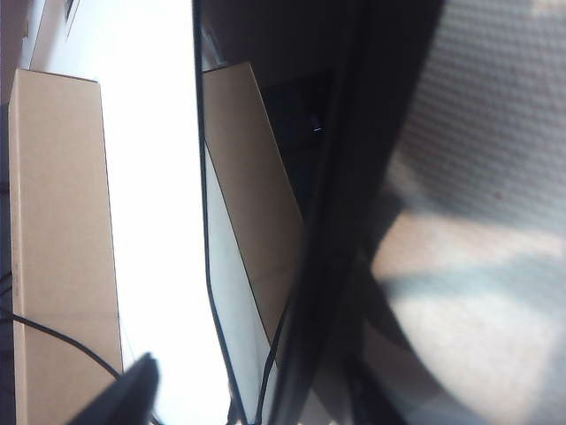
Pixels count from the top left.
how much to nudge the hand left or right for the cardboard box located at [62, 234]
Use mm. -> Left by 177mm.
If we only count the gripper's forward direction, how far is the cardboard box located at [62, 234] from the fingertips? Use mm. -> 202mm.
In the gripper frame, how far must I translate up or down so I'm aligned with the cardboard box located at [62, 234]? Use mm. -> Down by 104mm.
